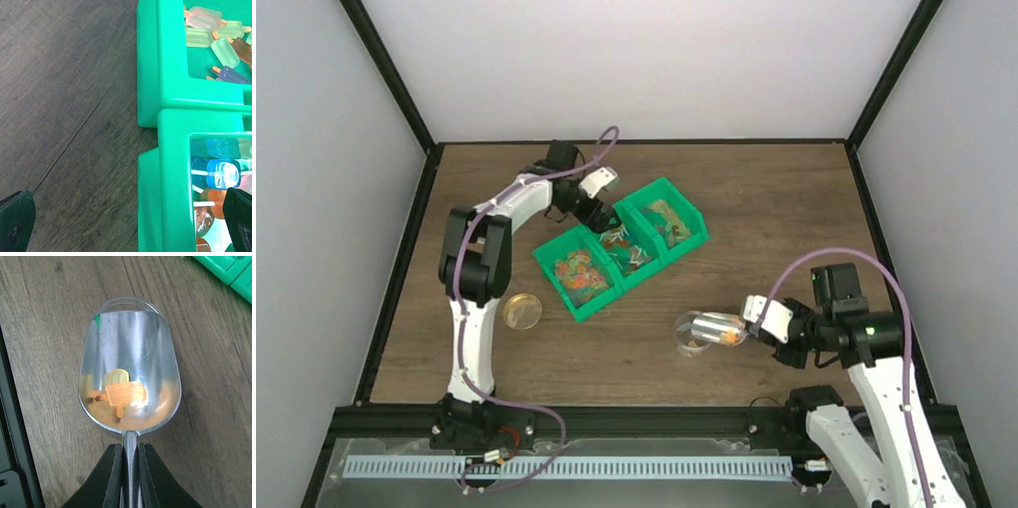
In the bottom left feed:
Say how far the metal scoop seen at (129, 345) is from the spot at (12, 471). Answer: 18.9 cm.
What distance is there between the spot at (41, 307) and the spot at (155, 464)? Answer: 25.7 cm.
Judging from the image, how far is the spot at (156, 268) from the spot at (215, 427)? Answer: 24.0 cm.
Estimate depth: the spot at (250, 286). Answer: 27.3 cm.
